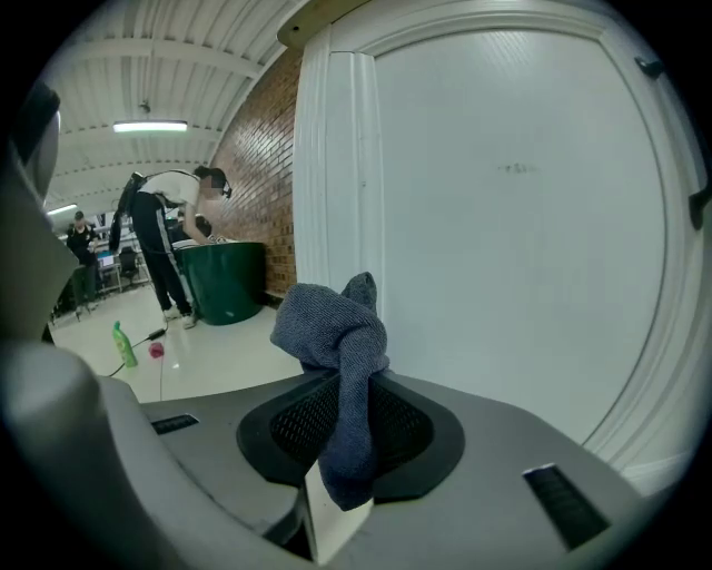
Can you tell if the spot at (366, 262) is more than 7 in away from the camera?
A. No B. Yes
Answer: A
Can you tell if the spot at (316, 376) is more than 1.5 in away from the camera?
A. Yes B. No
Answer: A
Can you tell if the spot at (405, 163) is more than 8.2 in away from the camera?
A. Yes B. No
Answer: B
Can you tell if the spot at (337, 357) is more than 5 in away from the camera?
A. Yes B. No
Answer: B
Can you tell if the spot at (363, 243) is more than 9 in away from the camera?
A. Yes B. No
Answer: B
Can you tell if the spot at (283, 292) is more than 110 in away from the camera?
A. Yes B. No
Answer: B
